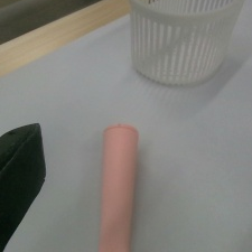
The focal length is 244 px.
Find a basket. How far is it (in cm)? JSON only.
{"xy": [184, 33], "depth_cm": 22.4}
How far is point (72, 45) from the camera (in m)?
0.34
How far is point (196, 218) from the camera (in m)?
0.19
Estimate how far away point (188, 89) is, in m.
0.28
